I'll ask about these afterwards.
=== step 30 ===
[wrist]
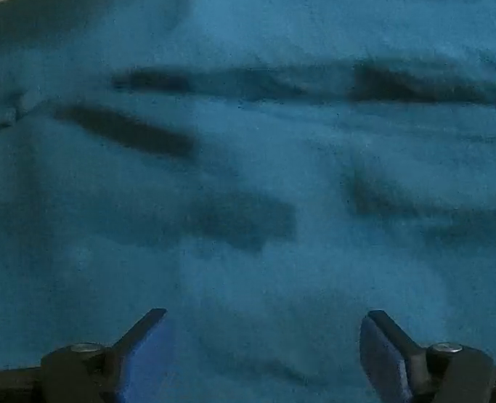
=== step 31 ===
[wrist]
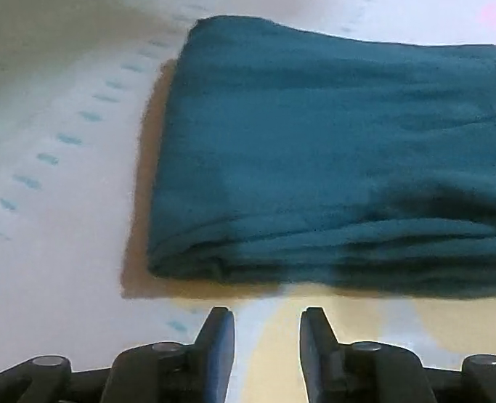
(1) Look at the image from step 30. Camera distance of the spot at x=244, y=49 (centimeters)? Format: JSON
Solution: {"result_cm": 32.0}
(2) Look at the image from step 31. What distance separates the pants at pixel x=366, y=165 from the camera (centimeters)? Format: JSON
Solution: {"result_cm": 32.3}
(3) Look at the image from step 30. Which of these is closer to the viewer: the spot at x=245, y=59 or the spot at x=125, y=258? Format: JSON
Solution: {"result": "spot at x=125, y=258"}
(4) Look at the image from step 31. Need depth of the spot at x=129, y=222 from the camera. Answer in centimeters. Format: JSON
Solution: {"result_cm": 33.3}
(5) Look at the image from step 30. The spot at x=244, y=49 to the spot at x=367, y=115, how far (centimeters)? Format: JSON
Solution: {"result_cm": 8.6}
